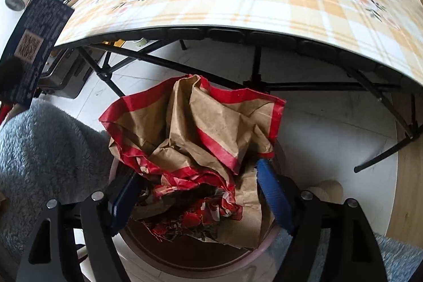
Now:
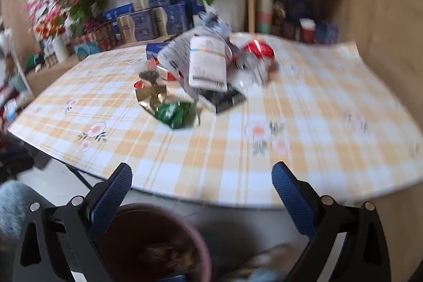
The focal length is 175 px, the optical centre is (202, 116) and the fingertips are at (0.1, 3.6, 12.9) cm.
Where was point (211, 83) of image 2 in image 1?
out of view
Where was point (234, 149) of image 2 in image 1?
[348, 5]
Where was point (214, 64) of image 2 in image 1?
out of view
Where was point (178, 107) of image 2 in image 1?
out of view
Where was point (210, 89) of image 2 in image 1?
out of view
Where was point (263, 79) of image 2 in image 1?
out of view
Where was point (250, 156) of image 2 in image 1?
[369, 16]
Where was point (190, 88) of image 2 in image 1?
out of view
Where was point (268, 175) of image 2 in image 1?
[395, 42]
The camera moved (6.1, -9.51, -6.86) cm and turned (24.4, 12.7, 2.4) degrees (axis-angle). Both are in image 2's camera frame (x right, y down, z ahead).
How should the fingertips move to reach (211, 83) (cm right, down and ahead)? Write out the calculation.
Match in image 1: out of view, so can't triangulate
Depth by eye ~ 29.2 cm
Right of the camera = (x - centre x) * depth / focal length = (211 - 202) * 29.2 / 175 = 1.5 cm
Down from the camera = (y - centre y) * depth / focal length = (83 - 116) * 29.2 / 175 = -5.5 cm
From the fingertips = (right, down, depth) - fingertips = (1.5, -5.5, 29.2) - (0.1, 3.6, 12.9) = (1.4, -9.1, 16.3) cm
Would the fingertips close on that exact spot? no
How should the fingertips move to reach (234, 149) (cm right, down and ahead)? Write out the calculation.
Match in image 1: (348, 5)
Lens distortion: too large to triangulate
Depth by eye ~ 21.8 cm
Right of the camera = (x - centre x) * depth / focal length = (234 - 202) * 21.8 / 175 = 4.0 cm
Down from the camera = (y - centre y) * depth / focal length = (149 - 116) * 21.8 / 175 = 4.1 cm
From the fingertips = (right, down, depth) - fingertips = (4.0, 4.1, 21.8) - (0.1, 3.6, 12.9) = (3.9, 0.5, 8.9) cm
Would the fingertips close on that exact spot? no
